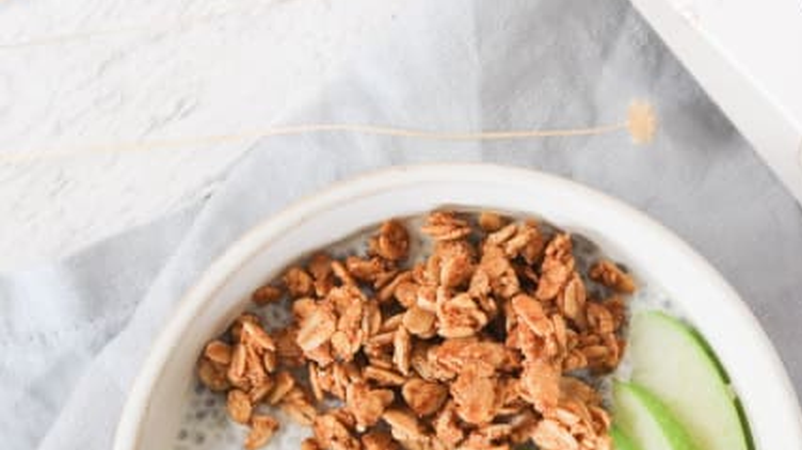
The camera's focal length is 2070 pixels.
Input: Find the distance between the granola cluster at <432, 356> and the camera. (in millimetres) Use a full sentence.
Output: The granola cluster at <432, 356> lies at roughly 434 mm from the camera.
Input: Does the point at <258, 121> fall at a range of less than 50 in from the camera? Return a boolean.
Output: true
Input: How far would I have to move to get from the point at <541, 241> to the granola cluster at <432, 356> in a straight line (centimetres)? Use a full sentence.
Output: The Euclidean distance from the point at <541, 241> to the granola cluster at <432, 356> measures 3.4 cm.
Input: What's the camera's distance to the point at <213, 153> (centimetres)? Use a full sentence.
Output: Relative to the camera, the point at <213, 153> sits at a depth of 47.9 cm.
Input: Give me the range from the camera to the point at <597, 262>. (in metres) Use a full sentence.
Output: Looking through the camera, the point at <597, 262> is about 0.444 m away.
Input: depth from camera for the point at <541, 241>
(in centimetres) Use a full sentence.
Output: In this image, the depth of the point at <541, 241> is roughly 43.8 cm.
